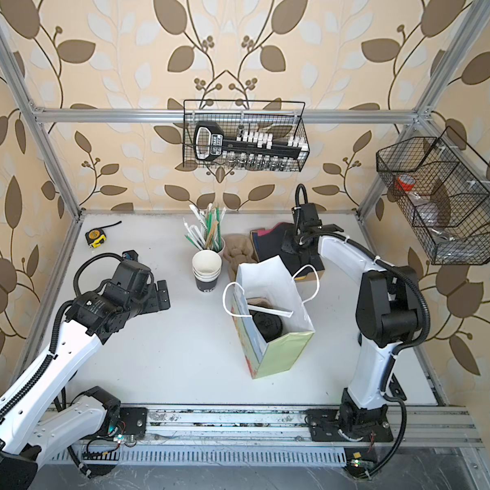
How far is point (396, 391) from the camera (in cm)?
80.1
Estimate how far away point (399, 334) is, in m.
0.543
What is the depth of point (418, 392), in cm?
79.8
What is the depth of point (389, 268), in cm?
53.9
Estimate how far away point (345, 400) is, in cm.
69.0
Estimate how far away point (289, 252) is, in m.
0.907
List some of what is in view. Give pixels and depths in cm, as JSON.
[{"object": "pink cup with straws", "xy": [209, 236], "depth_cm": 93.1}]
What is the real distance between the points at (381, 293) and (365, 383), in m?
0.217
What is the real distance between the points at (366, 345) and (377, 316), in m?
0.090
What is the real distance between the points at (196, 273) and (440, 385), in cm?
76.7
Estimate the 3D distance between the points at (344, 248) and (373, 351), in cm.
20.9
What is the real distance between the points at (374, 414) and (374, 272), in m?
0.333
